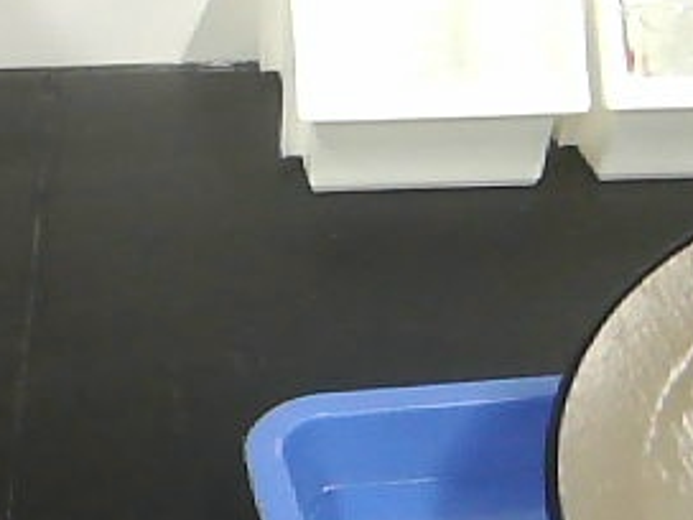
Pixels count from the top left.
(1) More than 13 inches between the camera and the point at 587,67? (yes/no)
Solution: yes
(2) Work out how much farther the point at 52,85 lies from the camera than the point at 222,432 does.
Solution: approximately 12.0 inches
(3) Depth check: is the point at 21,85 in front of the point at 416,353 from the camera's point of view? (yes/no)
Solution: no
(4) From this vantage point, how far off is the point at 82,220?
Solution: approximately 25.9 inches
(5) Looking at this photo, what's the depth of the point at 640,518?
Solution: approximately 16.0 inches
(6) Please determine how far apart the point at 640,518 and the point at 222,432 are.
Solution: approximately 6.9 inches
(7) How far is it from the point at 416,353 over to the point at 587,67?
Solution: approximately 8.4 inches
